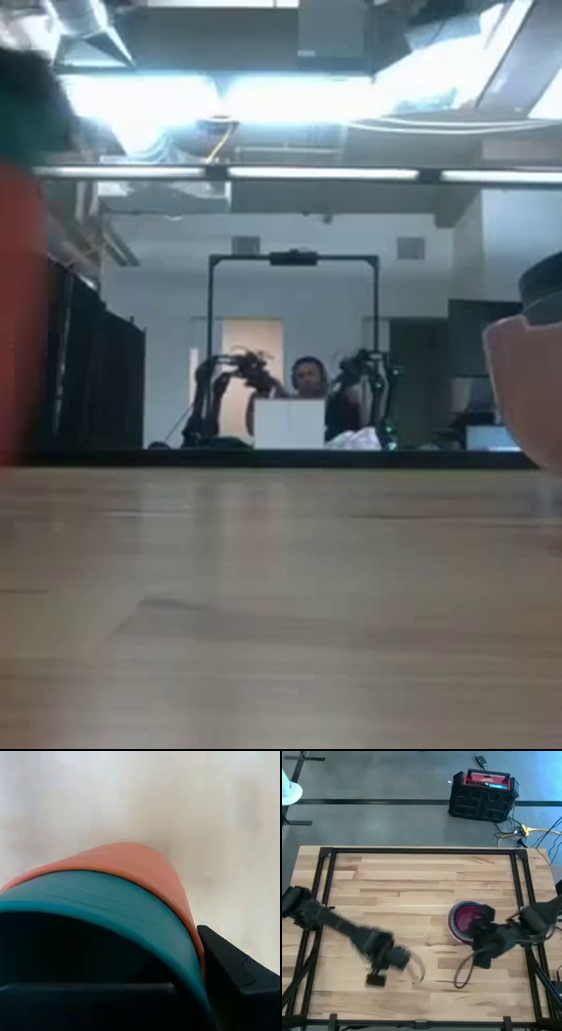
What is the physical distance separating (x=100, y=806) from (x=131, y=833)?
0.03m

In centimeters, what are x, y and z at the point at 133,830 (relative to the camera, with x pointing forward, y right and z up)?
(18.9, -0.4, 4.5)

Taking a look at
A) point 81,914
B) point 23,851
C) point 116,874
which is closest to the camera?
point 81,914

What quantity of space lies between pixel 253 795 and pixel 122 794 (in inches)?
3.77

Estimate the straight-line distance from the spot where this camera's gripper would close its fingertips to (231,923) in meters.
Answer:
0.12

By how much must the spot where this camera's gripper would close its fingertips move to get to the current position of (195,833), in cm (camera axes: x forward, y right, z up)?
(8.0, 2.0, 6.3)

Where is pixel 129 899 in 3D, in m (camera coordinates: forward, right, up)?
(0.069, -0.003, -0.002)

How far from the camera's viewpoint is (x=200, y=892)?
0.662ft

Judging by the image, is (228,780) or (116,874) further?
(228,780)

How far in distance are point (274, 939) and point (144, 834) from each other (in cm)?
14.5

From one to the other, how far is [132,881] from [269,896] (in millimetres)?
163

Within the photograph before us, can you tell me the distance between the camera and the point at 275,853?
0.19 metres

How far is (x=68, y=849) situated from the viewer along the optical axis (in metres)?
0.20

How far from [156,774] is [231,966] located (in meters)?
0.15

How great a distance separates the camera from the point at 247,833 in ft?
0.61

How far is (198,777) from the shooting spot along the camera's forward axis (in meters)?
0.18

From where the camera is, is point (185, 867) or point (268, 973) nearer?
point (268, 973)

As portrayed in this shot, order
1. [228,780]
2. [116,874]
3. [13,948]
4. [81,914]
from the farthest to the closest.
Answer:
[228,780]
[13,948]
[116,874]
[81,914]

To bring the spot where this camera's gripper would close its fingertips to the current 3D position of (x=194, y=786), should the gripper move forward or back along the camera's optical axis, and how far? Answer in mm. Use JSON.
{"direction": "forward", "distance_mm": 71}

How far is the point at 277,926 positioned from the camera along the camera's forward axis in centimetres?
20.9

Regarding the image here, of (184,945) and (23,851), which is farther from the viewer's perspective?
(23,851)

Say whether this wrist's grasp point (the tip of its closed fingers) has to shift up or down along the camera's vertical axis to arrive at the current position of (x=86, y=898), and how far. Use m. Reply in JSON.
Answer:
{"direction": "up", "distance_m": 0.018}

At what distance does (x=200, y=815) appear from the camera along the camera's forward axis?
0.18 m

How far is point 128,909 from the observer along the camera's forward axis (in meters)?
0.06

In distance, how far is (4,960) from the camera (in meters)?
0.10

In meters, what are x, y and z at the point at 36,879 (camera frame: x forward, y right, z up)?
(0.071, -0.028, 0.003)
